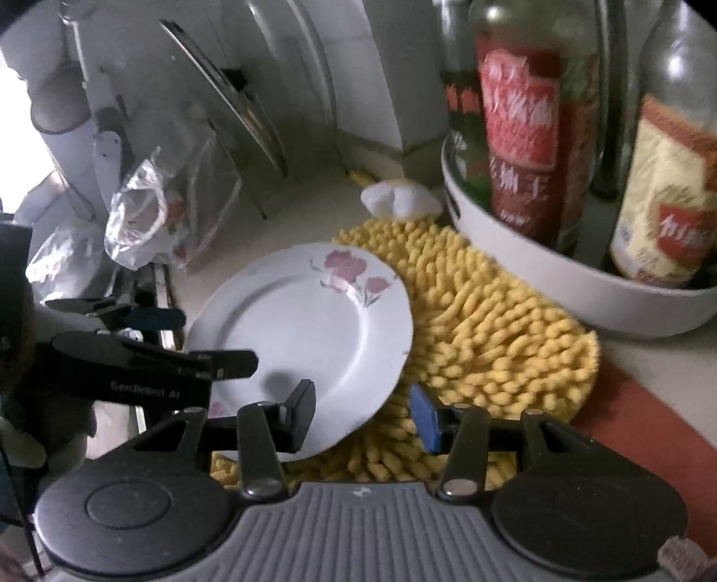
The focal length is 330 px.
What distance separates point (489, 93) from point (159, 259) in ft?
1.195

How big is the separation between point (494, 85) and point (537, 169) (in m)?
0.048

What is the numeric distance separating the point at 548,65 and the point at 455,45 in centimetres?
8.5

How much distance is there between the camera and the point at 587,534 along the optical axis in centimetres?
3.6

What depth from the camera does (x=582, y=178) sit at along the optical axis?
141mm

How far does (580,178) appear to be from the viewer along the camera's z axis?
14.0 centimetres

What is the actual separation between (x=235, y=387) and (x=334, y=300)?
0.093 metres

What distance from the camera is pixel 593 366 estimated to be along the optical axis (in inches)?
5.83

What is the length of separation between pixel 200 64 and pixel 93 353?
0.249m

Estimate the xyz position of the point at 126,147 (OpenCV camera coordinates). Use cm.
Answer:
(-28.4, -19.8, 29.9)

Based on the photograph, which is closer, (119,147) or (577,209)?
(577,209)

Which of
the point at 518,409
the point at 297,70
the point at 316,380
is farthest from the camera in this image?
the point at 297,70

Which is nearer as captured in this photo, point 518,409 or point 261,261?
point 518,409

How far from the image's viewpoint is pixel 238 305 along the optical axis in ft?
0.848

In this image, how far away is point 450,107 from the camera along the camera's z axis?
0.646ft

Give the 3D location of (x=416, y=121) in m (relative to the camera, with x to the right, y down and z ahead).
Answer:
(0.056, -0.186, 0.292)

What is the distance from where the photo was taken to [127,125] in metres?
0.292

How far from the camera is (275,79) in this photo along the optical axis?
28.4cm

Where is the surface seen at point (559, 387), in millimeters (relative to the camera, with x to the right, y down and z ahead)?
(105, 41, 151)

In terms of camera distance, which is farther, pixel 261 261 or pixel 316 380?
pixel 261 261

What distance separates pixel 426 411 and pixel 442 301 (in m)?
0.119

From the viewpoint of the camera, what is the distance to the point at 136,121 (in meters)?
0.299

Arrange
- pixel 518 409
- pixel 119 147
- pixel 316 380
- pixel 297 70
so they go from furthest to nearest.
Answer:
pixel 119 147 → pixel 297 70 → pixel 316 380 → pixel 518 409
